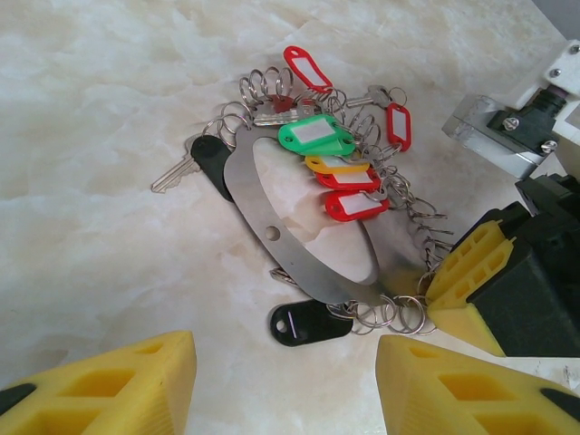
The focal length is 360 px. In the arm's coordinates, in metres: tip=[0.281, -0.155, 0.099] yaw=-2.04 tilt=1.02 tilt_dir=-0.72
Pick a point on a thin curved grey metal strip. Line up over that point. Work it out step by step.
Thin curved grey metal strip: at (321, 283)
Spot straight below the gripper: (215, 380)
Gap right in the picture ≈ 0.056 m
Gap up in the picture ≈ 0.054 m
Picture right, in the arm's axes = (cos(yaw), sin(yaw)) = (cos(-2.04), sin(-2.04)) = (-0.452, -0.892)
Picture up, in the arm's axes = (-sin(yaw), cos(yaw)) = (0.892, -0.452)
Move = gap right * picture right + gap up * picture up = 0.056 * (-0.452, -0.892) + 0.054 * (0.892, -0.452) = (0.023, -0.074) m
Goal = tip + move = (0.281, -0.155) + (0.023, -0.074) = (0.304, -0.229) m
Length of the move = sqrt(0.023^2 + (-0.074)^2) = 0.077 m
Lined up to begin with (within 0.02 m)? 0.077 >= 0.02, so no
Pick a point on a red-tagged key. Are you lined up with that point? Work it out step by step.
Red-tagged key: at (301, 62)
Spot straight below the gripper: (215, 380)
Gap right in the picture ≈ 0.036 m
Gap up in the picture ≈ 0.216 m
Picture right, in the arm's axes = (cos(yaw), sin(yaw)) = (cos(-2.04), sin(-2.04)) = (-0.452, -0.892)
Picture up, in the arm's axes = (-sin(yaw), cos(yaw)) = (0.892, -0.452)
Move = gap right * picture right + gap up * picture up = 0.036 * (-0.452, -0.892) + 0.216 * (0.892, -0.452) = (0.176, -0.130) m
Goal = tip + move = (0.281, -0.155) + (0.176, -0.130) = (0.457, -0.285) m
Length of the move = sqrt(0.176^2 + (-0.130)^2) = 0.219 m
Lined up (within 0.02 m)? 0.219 >= 0.02, so no
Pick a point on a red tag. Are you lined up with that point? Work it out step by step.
Red tag: at (397, 115)
Spot straight below the gripper: (215, 380)
Gap right in the picture ≈ 0.128 m
Gap up in the picture ≈ 0.207 m
Picture right, in the arm's axes = (cos(yaw), sin(yaw)) = (cos(-2.04), sin(-2.04)) = (-0.452, -0.892)
Picture up, in the arm's axes = (-sin(yaw), cos(yaw)) = (0.892, -0.452)
Move = gap right * picture right + gap up * picture up = 0.128 * (-0.452, -0.892) + 0.207 * (0.892, -0.452) = (0.127, -0.208) m
Goal = tip + move = (0.281, -0.155) + (0.127, -0.208) = (0.408, -0.363) m
Length of the move = sqrt(0.127^2 + (-0.208)^2) = 0.244 m
Lined up (within 0.02 m)? 0.244 >= 0.02, so no
